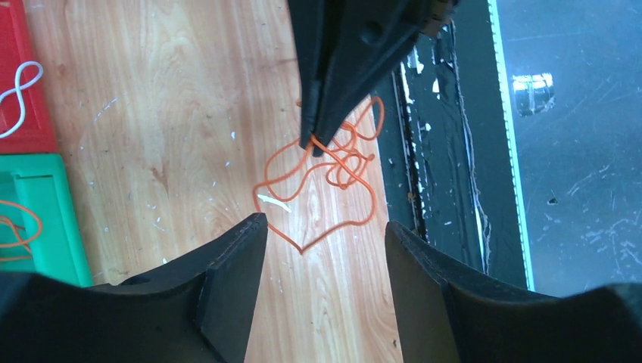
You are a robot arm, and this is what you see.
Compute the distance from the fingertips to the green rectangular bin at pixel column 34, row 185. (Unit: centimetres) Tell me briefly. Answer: 21.2 centimeters from the fingertips.
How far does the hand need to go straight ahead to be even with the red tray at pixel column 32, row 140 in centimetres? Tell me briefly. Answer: 7.9 centimeters from the fingertips.
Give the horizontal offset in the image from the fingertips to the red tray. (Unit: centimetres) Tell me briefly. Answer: About 20.1 centimeters left.
